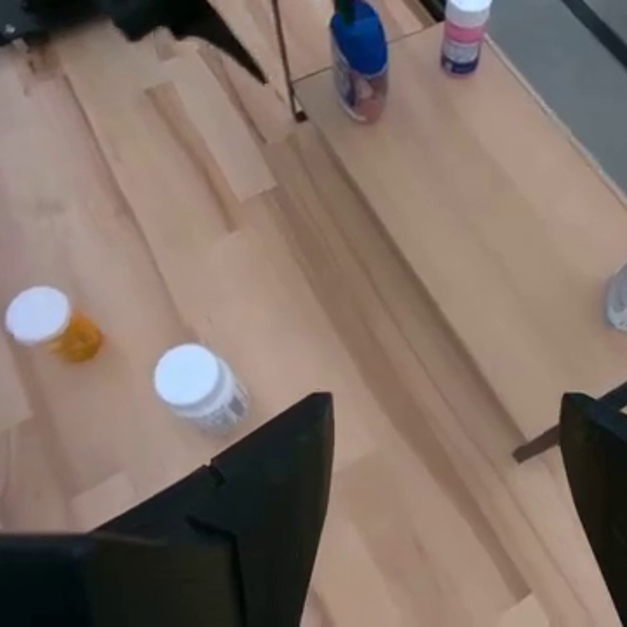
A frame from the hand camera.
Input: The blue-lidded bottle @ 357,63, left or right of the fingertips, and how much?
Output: Left: 0.045 m.
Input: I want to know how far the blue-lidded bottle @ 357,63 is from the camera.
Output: Roughly 0.462 m.
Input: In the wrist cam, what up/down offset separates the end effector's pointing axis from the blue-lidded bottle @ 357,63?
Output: Up: 0.088 m.
